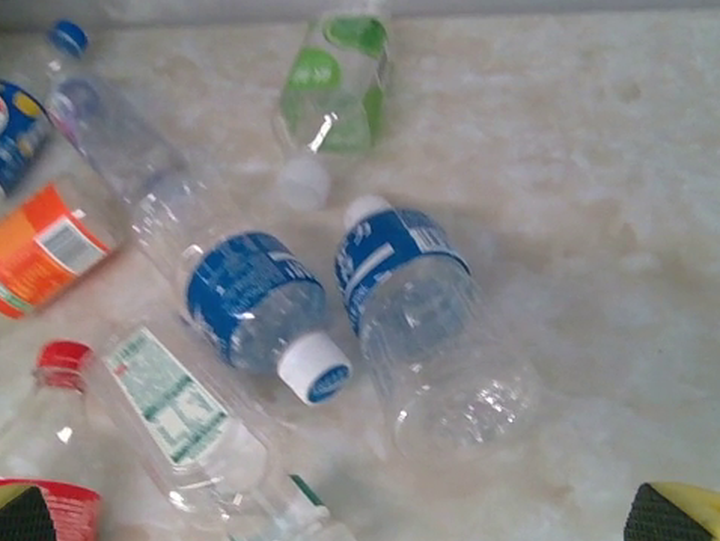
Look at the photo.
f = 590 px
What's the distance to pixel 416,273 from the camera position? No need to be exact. 269 millimeters
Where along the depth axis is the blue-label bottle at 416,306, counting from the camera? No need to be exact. 260 millimeters
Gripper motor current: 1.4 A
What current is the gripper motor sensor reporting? 1.4 A
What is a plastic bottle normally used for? It is used for holding drinks or other liquids.
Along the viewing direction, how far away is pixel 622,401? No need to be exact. 280 millimeters
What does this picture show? Several clear plastic bottles with different coloured labels and caps lie on a pale, marbled surface, with parts of a gripper at the bottom corners.
